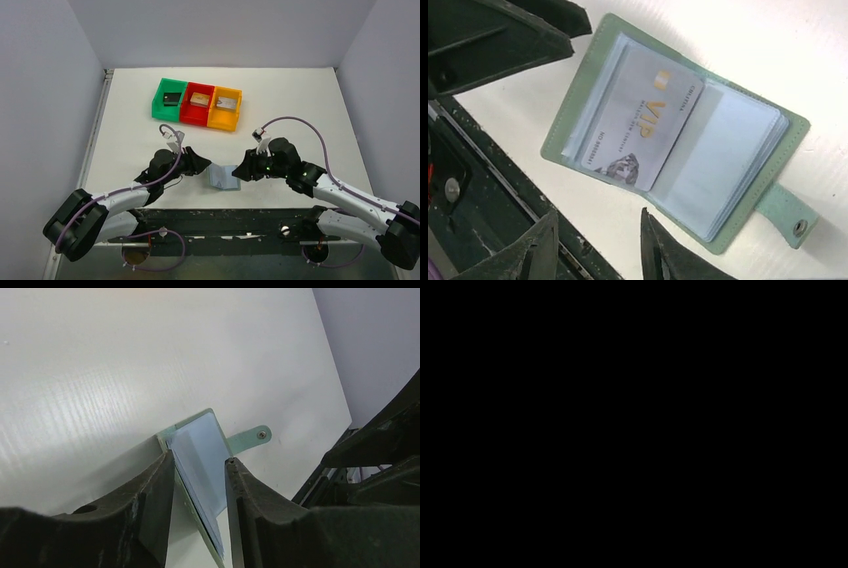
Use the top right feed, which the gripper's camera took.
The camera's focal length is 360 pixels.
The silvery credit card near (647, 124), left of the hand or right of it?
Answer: right
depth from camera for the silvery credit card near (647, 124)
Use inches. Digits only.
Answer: 9.8
